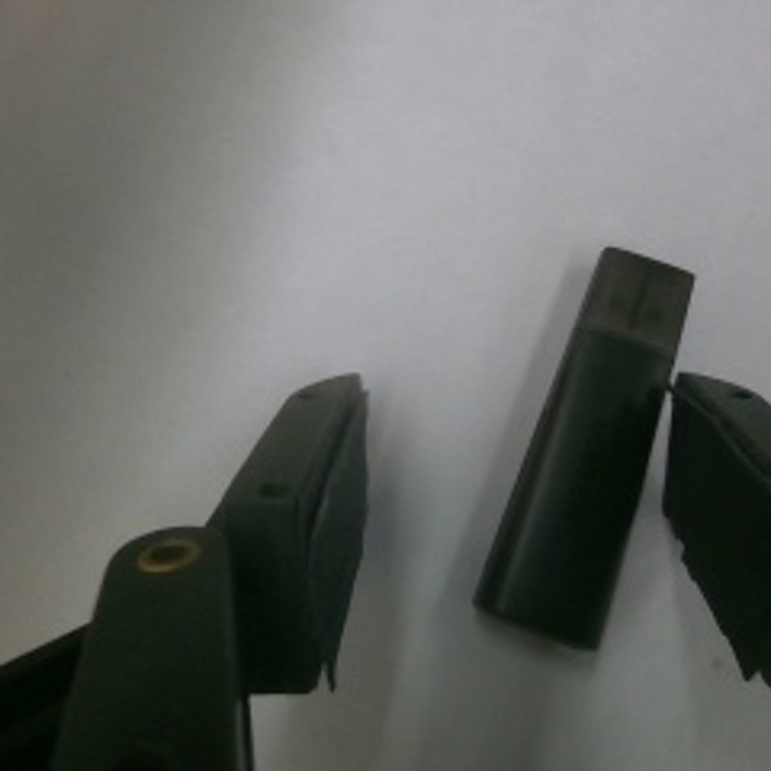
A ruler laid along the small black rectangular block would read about 61 millimeters.
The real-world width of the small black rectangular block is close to 17 millimeters.
